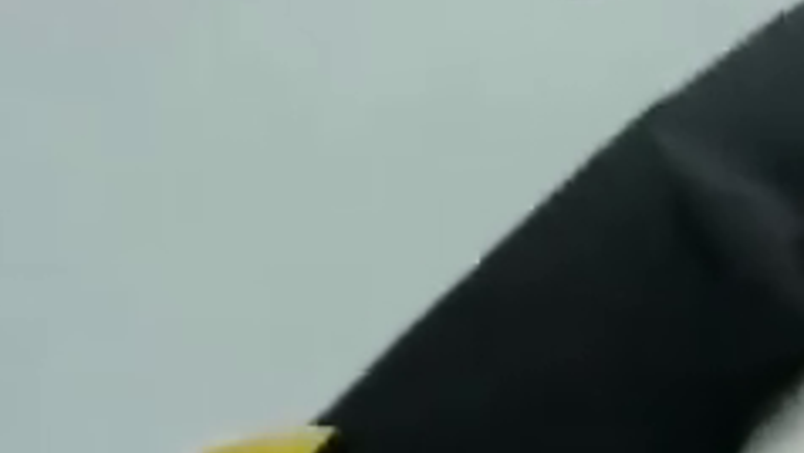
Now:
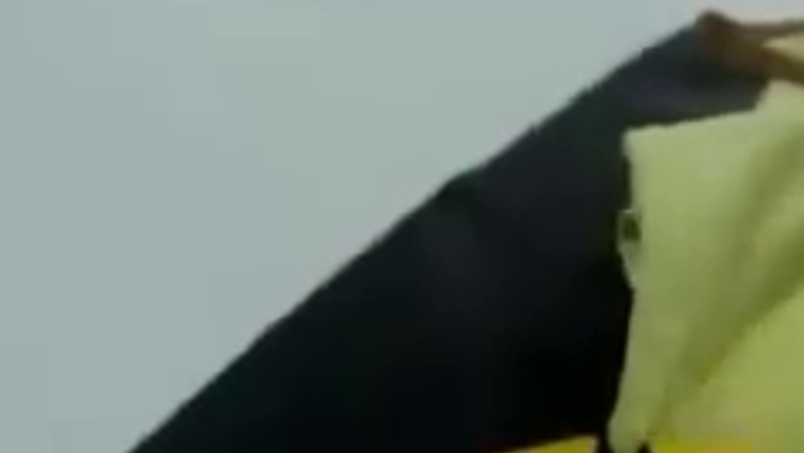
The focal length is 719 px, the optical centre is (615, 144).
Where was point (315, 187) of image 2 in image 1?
[559, 131]
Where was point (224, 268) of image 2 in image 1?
[498, 189]
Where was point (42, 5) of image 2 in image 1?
[259, 27]
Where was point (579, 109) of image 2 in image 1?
[750, 68]
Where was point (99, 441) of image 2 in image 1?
[411, 311]
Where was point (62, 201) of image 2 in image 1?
[336, 160]
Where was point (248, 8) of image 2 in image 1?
[462, 17]
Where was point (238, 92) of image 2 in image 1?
[475, 75]
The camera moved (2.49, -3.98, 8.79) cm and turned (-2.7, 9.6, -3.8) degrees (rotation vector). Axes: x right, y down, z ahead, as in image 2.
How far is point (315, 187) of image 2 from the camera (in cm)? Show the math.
Match in image 1: (559, 131)
Lens distortion: too large to triangulate
Depth by eye ≈ 23.5 cm
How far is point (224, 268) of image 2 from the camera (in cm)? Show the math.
Match in image 1: (498, 189)
Lens distortion: too large to triangulate
Depth by eye ≈ 20.3 cm
